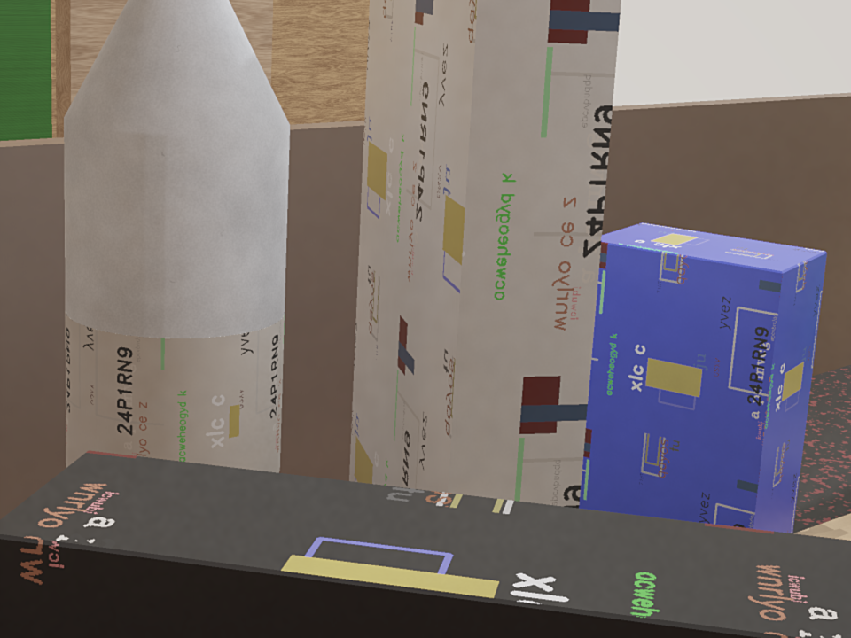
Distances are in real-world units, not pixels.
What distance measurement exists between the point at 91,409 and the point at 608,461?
0.262 metres

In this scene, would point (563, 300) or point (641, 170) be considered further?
point (641, 170)

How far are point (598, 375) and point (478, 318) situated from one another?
0.168 metres

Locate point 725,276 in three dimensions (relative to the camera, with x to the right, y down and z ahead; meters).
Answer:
(0.135, -0.019, 0.667)

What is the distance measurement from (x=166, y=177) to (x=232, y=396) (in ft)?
0.297

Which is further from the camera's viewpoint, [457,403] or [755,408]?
[755,408]

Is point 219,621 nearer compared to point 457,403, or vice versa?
point 219,621

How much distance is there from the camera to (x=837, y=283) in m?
1.398

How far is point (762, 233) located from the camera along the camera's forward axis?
1290mm

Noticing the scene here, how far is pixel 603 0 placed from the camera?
0.538 m

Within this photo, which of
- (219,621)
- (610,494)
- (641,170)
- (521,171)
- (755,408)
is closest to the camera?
(219,621)

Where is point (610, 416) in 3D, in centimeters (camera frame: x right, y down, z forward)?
(8.9, 4.7, 71.1)

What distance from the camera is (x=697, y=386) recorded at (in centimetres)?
68.4

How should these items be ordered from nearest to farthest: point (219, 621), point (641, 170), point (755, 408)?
point (219, 621) → point (755, 408) → point (641, 170)

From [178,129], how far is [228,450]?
0.420 feet

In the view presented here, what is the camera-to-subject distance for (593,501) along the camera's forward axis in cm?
72.5

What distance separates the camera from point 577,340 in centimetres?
57.0

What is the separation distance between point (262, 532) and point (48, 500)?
0.180ft

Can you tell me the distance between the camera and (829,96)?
1331 mm

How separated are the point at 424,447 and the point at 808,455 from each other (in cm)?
42.0

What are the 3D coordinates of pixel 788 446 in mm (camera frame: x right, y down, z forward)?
(174, 61, 707)

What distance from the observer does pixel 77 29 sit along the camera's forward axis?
76.26 inches

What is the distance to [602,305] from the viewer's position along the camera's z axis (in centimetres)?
70.3
